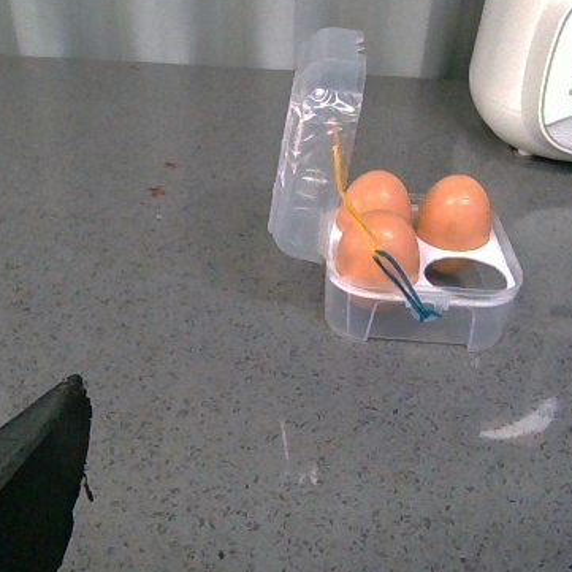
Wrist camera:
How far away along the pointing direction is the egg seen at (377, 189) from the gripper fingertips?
That'd be 9.6 inches.
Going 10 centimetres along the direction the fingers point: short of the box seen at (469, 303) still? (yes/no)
yes
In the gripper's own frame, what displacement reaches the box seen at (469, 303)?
It's 3.1 inches right, 4.0 inches down and 7.1 inches forward in the gripper's frame.
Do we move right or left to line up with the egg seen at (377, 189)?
Right!
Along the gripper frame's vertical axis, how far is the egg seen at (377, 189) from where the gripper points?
You'd move 2.7 inches down.
